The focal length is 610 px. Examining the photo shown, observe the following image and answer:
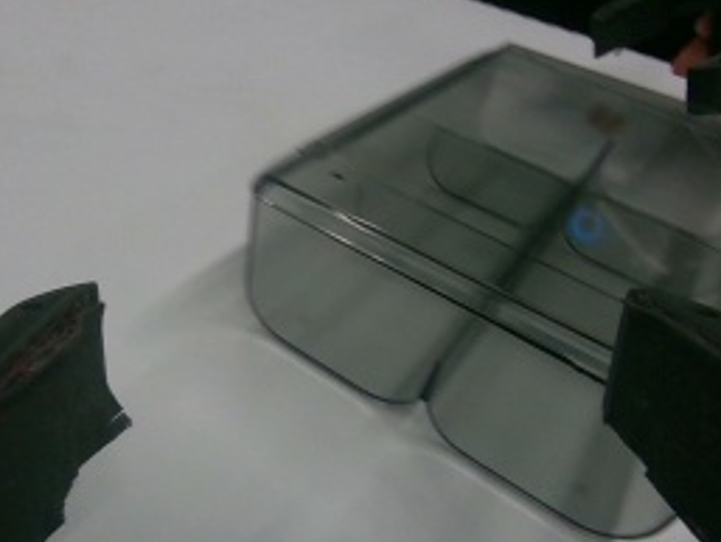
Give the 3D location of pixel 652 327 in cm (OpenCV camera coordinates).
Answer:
(4.1, 0.8, 9.0)

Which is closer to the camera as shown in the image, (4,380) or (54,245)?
(4,380)

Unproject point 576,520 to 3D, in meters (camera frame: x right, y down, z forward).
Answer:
(0.053, 0.061, 0.152)

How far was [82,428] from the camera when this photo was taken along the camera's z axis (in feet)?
0.282

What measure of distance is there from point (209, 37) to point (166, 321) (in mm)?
242

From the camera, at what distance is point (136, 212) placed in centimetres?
21.6

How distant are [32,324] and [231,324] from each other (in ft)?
0.343

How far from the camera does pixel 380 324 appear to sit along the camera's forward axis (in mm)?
155

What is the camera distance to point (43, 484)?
0.074 metres

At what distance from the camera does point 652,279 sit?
0.243 metres

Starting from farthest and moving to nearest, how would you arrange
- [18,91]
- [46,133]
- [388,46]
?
[388,46], [18,91], [46,133]

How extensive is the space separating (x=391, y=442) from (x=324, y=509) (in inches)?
1.10

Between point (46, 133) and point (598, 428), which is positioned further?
point (46, 133)

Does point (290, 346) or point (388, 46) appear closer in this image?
point (290, 346)

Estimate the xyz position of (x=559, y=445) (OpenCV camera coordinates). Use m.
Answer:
(0.046, 0.041, 0.145)

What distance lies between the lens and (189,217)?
0.719 ft

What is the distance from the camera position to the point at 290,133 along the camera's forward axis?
28.7cm

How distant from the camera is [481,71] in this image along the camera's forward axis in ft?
0.868

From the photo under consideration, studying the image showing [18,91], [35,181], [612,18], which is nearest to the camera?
[35,181]

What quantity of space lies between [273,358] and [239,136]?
0.440 ft

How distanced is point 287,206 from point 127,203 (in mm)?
93

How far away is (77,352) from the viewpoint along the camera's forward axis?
3.29 inches

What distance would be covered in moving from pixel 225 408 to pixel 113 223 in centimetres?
9.0
